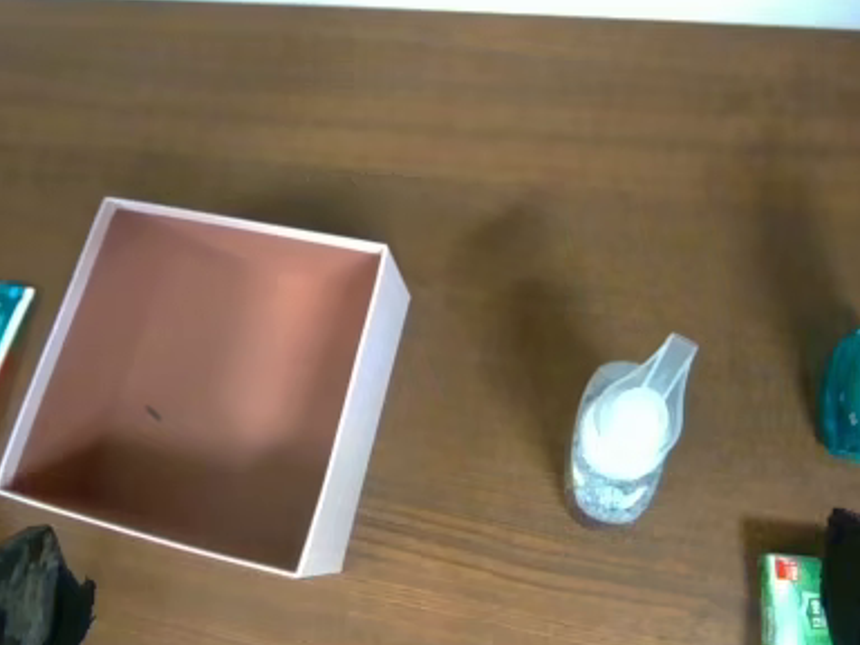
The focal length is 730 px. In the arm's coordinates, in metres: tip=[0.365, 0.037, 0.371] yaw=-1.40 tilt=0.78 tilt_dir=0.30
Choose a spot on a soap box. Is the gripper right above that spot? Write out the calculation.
Soap box: at (200, 415)
Where the gripper would land: (493, 564)
Error right in the picture ≈ -0.201 m
Error up in the picture ≈ 0.096 m
Picture right, in the arm's axes = (cos(yaw), sin(yaw)) = (cos(-1.40), sin(-1.40)) = (0.170, -0.985)
Picture up, in the arm's axes = (-sin(yaw), cos(yaw)) = (0.985, 0.170)
Move = error right × picture right + error up × picture up = -0.201 × (0.170, -0.985) + 0.096 × (0.985, 0.170) = (0.060, 0.214) m
Goal = tip + move = (0.365, 0.037) + (0.060, 0.214) = (0.425, 0.251) m
Length of the move = √(0.060² + 0.214²) = 0.222 m
Lined up (within 0.02 m)? 0.222 ≥ 0.02, so no
